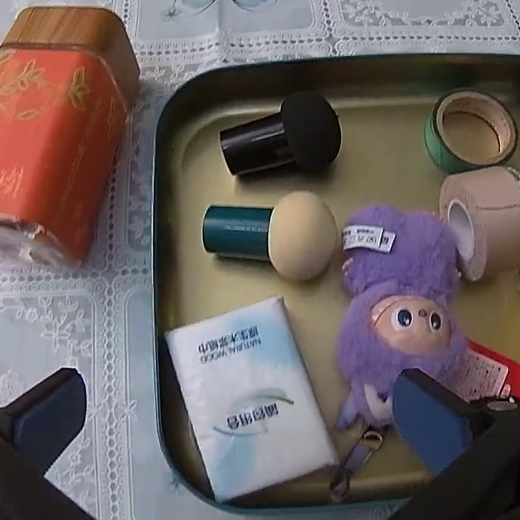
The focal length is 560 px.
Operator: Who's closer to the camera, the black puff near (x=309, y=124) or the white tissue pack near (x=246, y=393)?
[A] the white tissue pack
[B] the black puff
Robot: [A]
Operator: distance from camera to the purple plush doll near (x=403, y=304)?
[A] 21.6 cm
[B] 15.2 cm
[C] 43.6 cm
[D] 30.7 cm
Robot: [A]
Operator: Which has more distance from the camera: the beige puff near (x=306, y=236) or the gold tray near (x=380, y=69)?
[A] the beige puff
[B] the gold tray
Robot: [B]
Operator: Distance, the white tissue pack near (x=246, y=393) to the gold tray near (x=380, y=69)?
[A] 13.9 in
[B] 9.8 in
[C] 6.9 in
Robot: [C]
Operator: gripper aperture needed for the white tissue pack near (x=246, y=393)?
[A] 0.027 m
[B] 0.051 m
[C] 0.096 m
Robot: [B]
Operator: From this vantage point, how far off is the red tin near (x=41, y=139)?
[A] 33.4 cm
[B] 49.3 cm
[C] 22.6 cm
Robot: [C]
